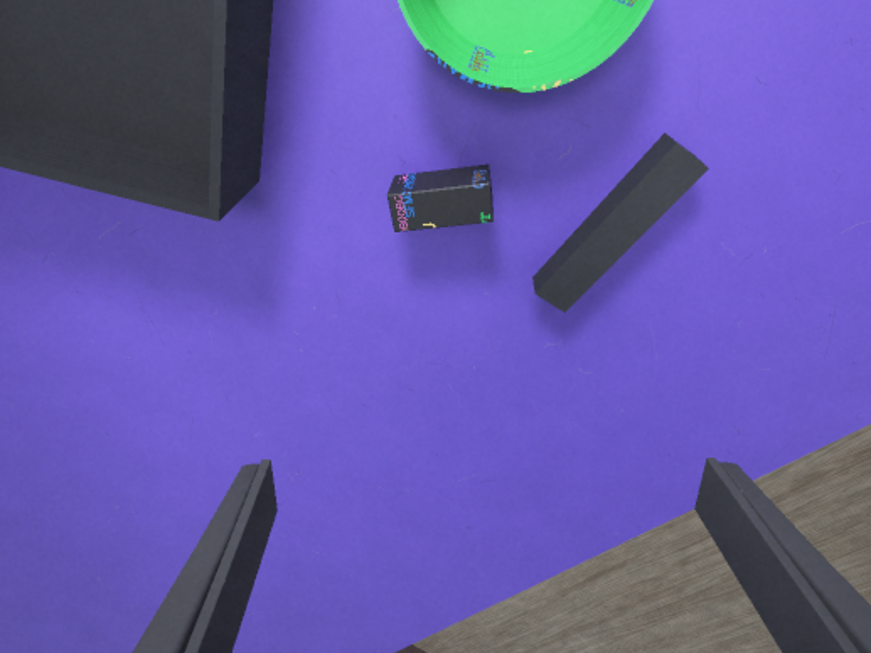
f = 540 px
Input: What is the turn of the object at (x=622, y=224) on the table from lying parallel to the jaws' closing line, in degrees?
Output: 57
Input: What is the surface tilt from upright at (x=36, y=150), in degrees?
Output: 0
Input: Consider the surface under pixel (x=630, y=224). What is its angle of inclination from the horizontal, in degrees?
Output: 0
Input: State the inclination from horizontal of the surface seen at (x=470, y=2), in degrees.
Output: 0
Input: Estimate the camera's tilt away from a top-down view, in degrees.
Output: 36
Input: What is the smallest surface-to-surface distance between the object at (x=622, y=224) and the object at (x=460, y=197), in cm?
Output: 5.1
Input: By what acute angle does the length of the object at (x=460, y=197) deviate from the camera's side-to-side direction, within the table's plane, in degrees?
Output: 8
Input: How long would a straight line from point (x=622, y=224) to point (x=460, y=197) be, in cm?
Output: 9.1
